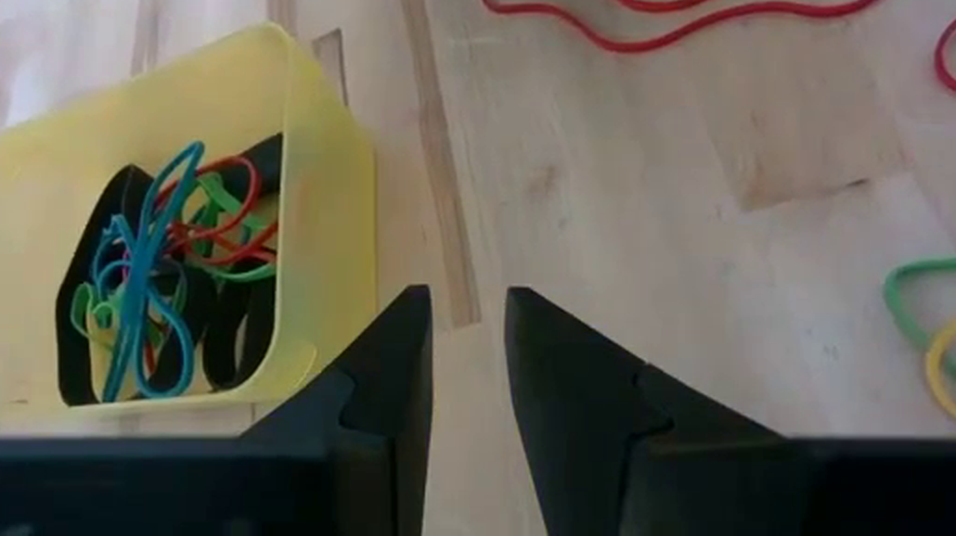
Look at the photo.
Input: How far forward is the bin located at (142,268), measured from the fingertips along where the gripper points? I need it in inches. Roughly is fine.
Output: 4 in
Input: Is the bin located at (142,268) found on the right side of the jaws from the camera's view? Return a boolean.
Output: False
